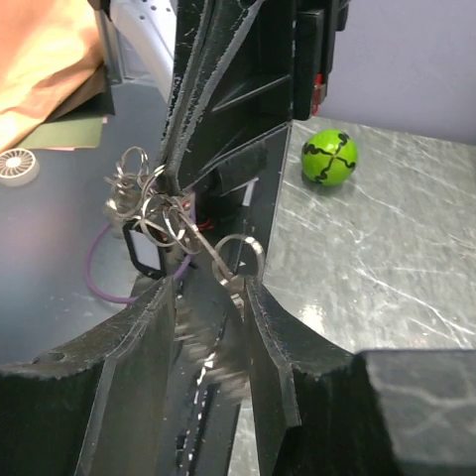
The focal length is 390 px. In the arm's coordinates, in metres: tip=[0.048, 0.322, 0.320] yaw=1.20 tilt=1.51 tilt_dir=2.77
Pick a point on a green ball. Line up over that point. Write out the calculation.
Green ball: pixel (329, 154)
Spot straight below the gripper: (203, 433)
Offset right in the image: about 0.163 m
Offset up in the image: about 0.343 m
Image right, in the arm's axes = (cos(yaw), sin(yaw)) = (cos(1.20), sin(1.20)) = (0.362, 0.932)
Image up, in the arm's axes = (-sin(yaw), cos(yaw)) = (-0.932, 0.362)
Move = offset right * image right + offset up * image up = 0.163 * (0.362, 0.932) + 0.343 * (-0.932, 0.362) = (-0.261, 0.276) m
Target = tip + move = (0.048, 0.322) + (-0.261, 0.276) = (-0.213, 0.598) m
Distance to move = sqrt((-0.261)^2 + 0.276^2) = 0.380 m
Lined up already (within 0.02 m)? 0.380 >= 0.02, so no
